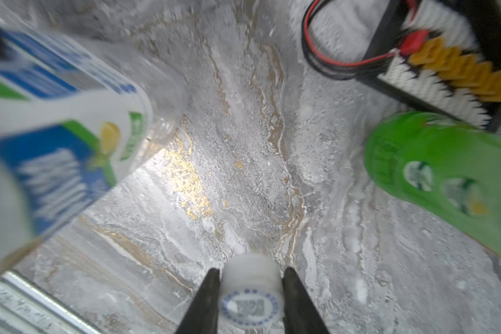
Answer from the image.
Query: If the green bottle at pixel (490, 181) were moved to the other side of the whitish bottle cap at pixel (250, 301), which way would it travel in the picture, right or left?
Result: Left
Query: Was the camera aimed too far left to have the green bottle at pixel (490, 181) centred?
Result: Yes
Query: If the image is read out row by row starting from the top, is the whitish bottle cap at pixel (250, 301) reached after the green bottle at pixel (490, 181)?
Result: Yes
